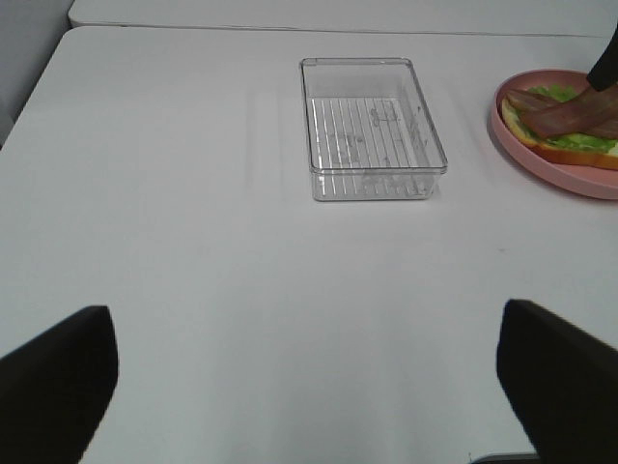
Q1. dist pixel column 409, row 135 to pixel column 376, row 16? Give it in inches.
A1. 11 inches

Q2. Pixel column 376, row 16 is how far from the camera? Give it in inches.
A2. 29 inches

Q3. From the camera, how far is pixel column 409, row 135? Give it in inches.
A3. 22 inches

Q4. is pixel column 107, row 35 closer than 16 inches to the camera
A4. no

